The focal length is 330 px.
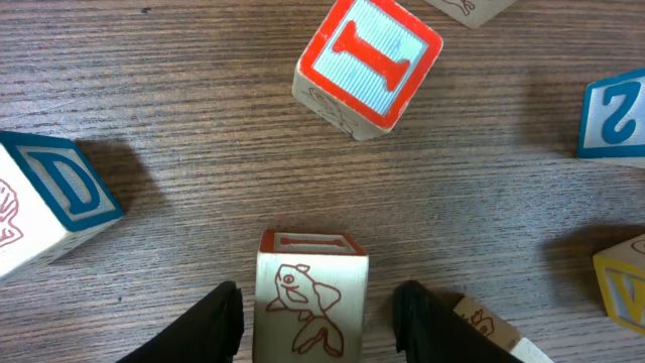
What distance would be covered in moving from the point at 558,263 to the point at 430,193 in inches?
2.42

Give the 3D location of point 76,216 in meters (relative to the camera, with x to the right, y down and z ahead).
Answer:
(-0.063, 0.009, 0.083)

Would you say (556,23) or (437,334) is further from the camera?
(556,23)

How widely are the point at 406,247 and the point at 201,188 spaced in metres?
0.076

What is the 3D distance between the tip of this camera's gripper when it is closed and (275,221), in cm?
3.2

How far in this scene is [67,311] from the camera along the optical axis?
10.8 cm

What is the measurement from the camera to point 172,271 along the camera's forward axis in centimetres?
11.2

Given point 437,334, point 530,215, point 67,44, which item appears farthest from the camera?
point 530,215

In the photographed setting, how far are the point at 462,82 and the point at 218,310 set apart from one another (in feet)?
0.356

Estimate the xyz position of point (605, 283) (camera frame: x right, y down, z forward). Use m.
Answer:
(0.109, 0.039, 0.125)

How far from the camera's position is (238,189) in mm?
112

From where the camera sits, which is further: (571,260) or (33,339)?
(571,260)

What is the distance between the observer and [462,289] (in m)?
0.124

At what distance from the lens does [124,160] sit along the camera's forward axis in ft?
0.351

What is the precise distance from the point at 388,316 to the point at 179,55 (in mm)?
116

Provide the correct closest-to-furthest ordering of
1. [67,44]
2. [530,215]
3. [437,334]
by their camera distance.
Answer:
[437,334], [67,44], [530,215]

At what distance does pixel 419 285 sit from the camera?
0.088 meters

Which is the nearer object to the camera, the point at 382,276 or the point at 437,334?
the point at 437,334

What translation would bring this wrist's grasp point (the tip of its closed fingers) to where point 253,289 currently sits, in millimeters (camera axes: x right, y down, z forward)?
(-24, 4, 19)

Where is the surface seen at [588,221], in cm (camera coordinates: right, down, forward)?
(10.5, 1.5, 12.8)

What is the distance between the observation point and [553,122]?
0.123 m

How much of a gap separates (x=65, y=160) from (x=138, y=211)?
26mm

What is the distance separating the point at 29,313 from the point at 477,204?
0.524ft

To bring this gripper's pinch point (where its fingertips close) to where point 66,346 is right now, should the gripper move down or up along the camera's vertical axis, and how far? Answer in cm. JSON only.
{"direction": "down", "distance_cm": 2.1}

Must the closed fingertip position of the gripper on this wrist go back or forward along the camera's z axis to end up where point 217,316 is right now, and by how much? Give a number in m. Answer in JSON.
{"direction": "back", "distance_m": 0.021}

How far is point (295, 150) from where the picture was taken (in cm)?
11.3

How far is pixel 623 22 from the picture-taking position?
0.408 ft
